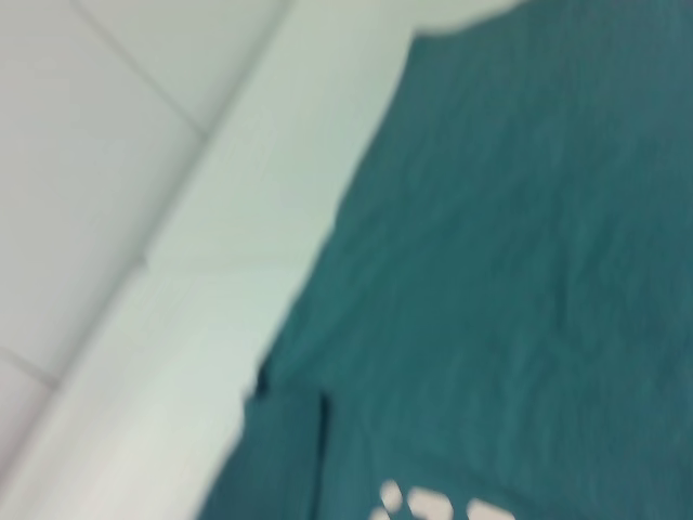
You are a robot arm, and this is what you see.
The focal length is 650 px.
> What's the depth to pixel (435, 172)?
55.9 cm
> What's the depth to pixel (547, 72)?
54.5 cm
> What's the depth to pixel (412, 353)?
45.4 cm
> What's the depth to pixel (540, 363)?
38.5 cm
> What's the depth to pixel (220, 248)?
73.6 cm
